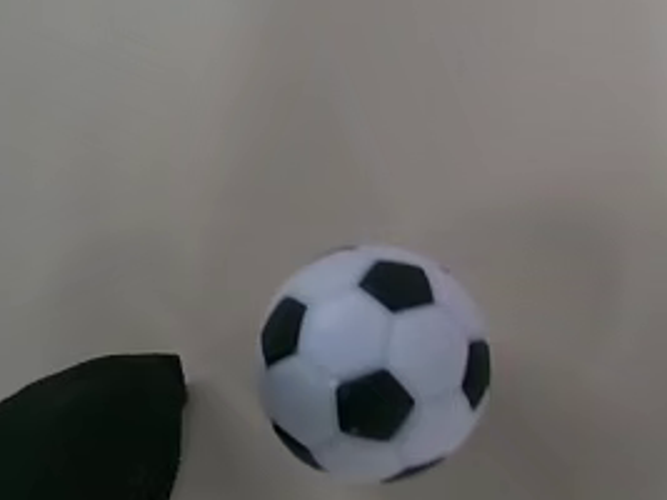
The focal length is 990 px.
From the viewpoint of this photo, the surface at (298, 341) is 90 mm away.
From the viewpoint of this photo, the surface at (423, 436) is 89 mm away.
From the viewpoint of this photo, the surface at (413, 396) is 87 mm away.
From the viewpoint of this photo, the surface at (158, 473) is 90 mm away.
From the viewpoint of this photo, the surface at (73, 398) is 83 mm away.
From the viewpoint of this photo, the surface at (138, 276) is 112 mm away.
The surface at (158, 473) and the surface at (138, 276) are 28 mm apart.
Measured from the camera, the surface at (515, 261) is 108 mm away.
